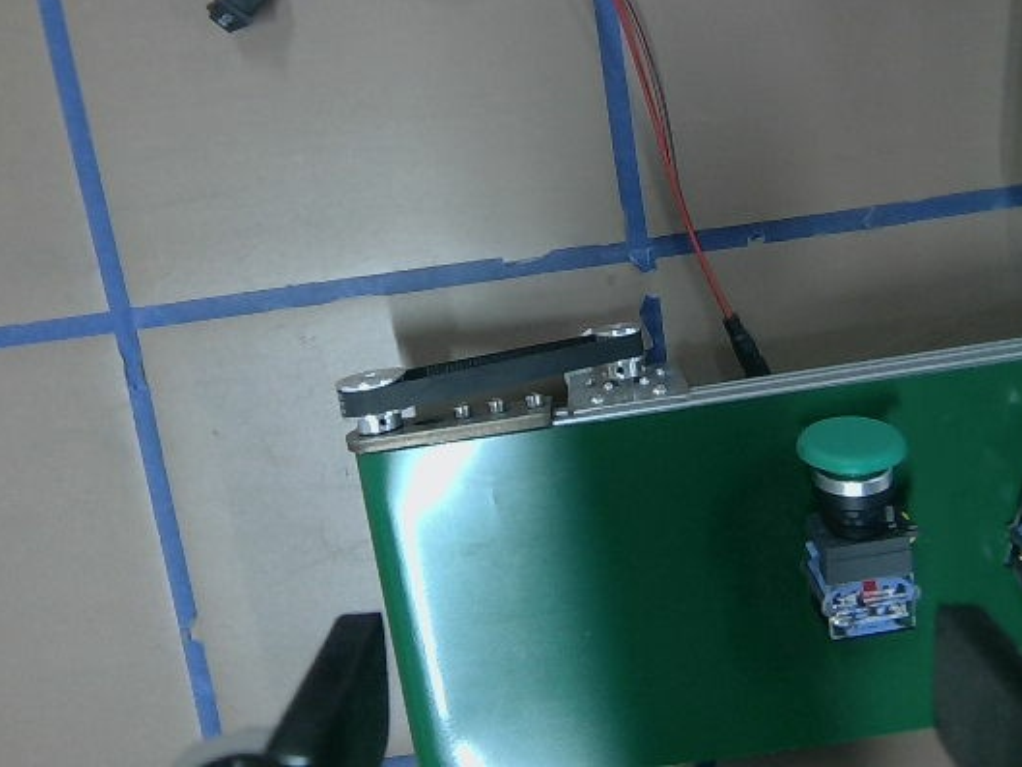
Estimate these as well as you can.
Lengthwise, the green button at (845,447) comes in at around 38 millimeters.
